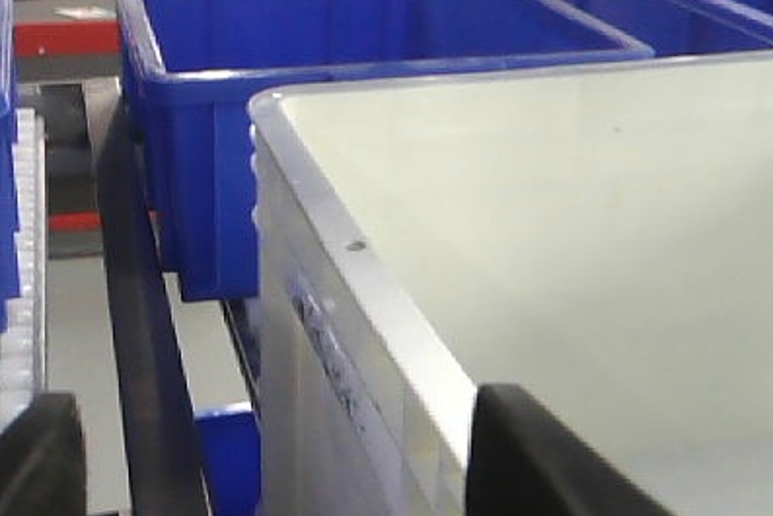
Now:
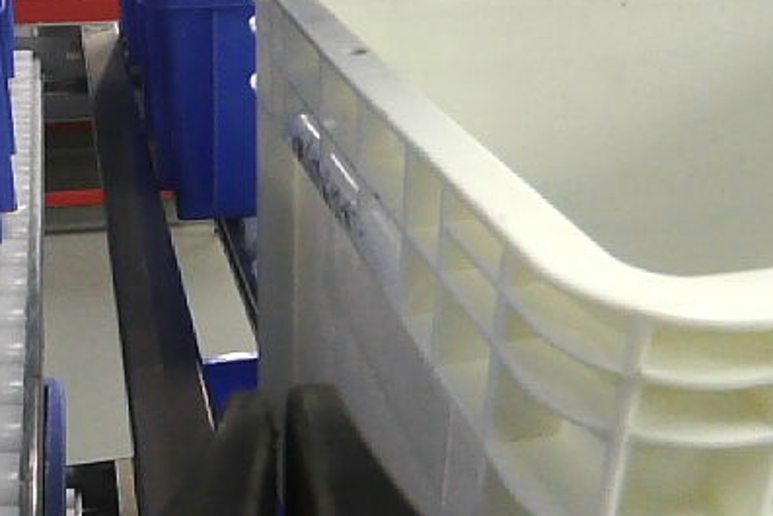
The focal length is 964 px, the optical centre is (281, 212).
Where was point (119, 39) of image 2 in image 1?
[121, 100]
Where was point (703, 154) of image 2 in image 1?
[698, 265]
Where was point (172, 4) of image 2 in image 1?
[174, 101]
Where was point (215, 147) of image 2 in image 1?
[217, 232]
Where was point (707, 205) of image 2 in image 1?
[703, 312]
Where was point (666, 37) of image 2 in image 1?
[660, 158]
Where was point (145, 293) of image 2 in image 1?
[149, 392]
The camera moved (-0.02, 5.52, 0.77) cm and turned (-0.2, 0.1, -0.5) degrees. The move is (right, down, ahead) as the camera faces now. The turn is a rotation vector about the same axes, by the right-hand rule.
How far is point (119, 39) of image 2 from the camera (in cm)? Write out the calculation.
In image 1: (121, 100)
Lens distortion: small
Corrected for the turn = (121, 100) rotated by (0.2, -0.1, 0.5) degrees = (120, 95)
Shift in y = 95 − 39 = 56 px
Pixels from centre = 95 − 212 = -117 px
Depth = (focal length × move down − pixels from centre × move ahead) / shift = (964 × 5.52 − (-117) × 0.77) / 56 = (5321.28 − (-90.09)) / 56 = 5411.37 / 56 = 96.6 cm
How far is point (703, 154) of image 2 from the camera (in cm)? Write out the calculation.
In image 1: (698, 265)
Lens distortion: small
Corrected for the turn = (698, 265) rotated by (0.2, -0.1, 0.5) degrees = (695, 265)
Shift in y = 265 − 154 = 111 px
Pixels from centre = 265 − 212 = 53 px
Depth = (focal length × move down − pixels from centre × move ahead) / shift = (964 × 5.52 − 53 × 0.77) / 111 = (5321.28 − 40.81) / 111 = 5280.47 / 111 = 47.6 cm
